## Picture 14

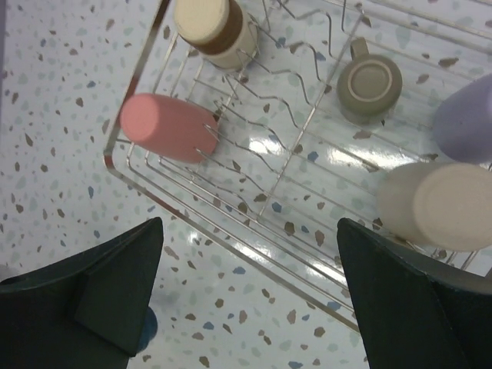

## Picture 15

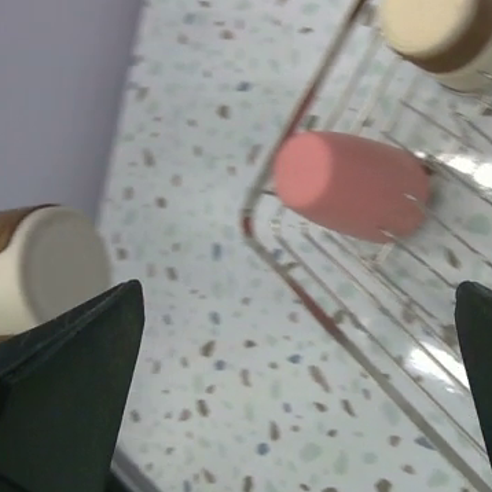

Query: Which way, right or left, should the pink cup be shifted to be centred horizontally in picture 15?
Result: Left.
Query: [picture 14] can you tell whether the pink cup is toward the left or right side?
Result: Left.
